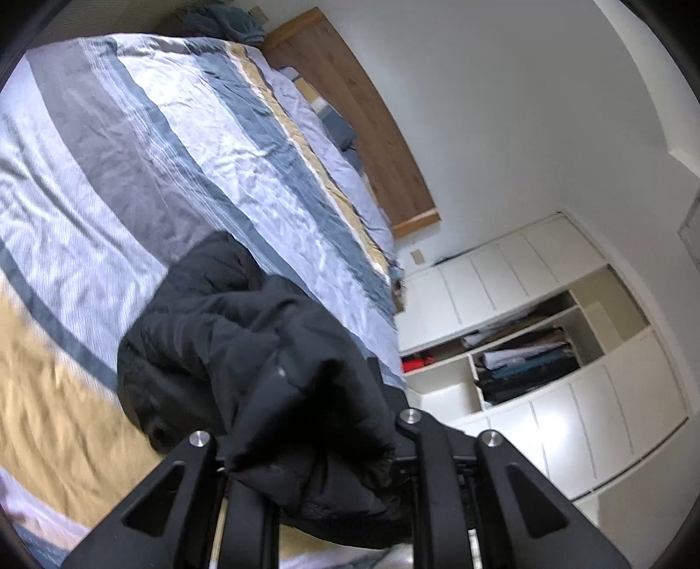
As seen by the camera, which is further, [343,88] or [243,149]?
[343,88]

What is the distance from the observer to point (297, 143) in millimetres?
1091

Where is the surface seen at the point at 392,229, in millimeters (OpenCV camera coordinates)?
(364, -514, 2066)

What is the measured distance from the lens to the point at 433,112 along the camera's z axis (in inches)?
57.32

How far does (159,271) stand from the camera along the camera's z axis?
33.0cm

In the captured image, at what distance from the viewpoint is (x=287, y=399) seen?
0.211 ft

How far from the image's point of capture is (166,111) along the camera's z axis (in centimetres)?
38.5

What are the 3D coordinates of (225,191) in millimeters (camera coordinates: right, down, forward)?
(-274, -232, 530)

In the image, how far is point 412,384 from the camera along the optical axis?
6.866 ft

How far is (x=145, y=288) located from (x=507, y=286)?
2.238m

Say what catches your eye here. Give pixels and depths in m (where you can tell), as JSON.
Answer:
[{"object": "bulky black padded jacket", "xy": [227, 332]}, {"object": "wooden headboard", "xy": [372, 117], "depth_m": 1.483}, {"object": "striped duvet", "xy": [131, 144]}]

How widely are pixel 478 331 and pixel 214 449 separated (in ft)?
6.934

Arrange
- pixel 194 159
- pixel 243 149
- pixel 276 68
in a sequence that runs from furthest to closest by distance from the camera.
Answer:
1. pixel 276 68
2. pixel 243 149
3. pixel 194 159

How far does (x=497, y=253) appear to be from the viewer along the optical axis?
2.130 meters

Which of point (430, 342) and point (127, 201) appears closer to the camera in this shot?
point (127, 201)

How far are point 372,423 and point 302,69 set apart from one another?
6.078 ft

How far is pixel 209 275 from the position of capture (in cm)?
33.7

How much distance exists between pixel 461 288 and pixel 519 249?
26.90 inches
